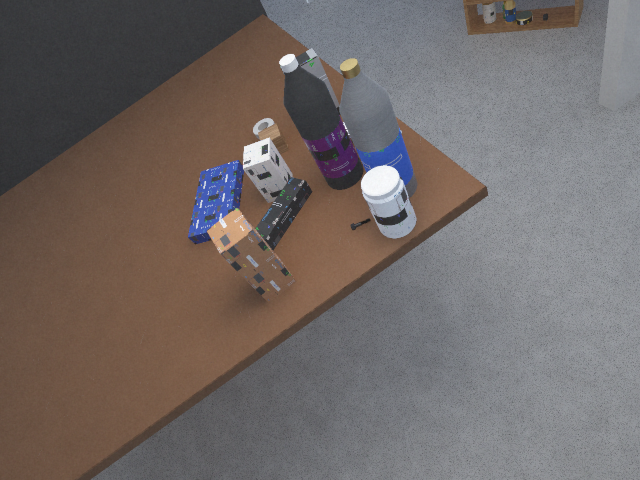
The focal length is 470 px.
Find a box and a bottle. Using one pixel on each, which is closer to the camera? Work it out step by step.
Box: at (283, 211), depth ~ 101.0 cm
Bottle: at (373, 124), depth ~ 79.3 cm
Depths: 79.3 < 101.0
Closer: bottle
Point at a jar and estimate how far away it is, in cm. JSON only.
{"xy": [388, 201], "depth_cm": 81.6}
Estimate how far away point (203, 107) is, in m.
1.462
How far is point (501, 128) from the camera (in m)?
2.210
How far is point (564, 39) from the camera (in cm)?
238.1
